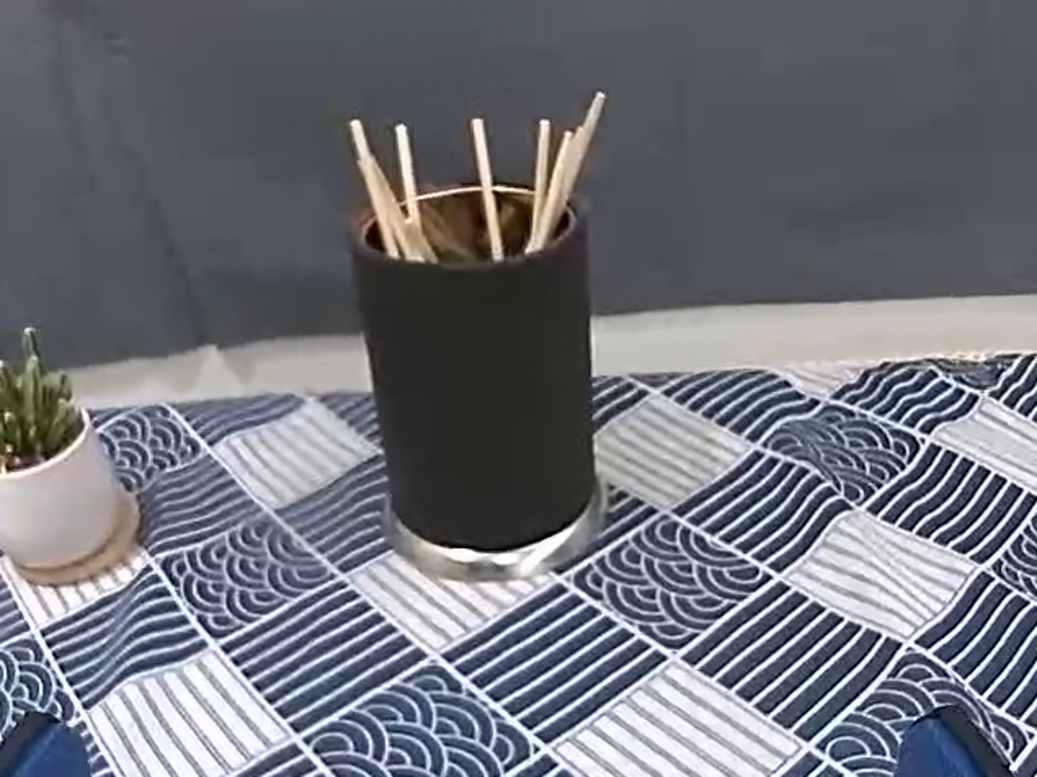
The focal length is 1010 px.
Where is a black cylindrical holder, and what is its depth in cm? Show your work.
Position in the image: (479, 400)
Edge pixels: (375, 400), (590, 389)
Span in pixels = sqrt((590 - 375)**2 + (400 - 389)**2) = 215 px
Physical span ~ 9.9 cm
Distance = focal length * physical span / span in pixels = 1010 * 9.9 / 215 = 46.5 cm
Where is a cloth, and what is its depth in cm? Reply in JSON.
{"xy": [647, 743], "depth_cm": 39.3}
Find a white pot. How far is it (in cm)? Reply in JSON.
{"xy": [40, 483], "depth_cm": 47.3}
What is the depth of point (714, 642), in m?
0.435
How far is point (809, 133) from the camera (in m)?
0.595
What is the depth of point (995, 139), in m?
0.587
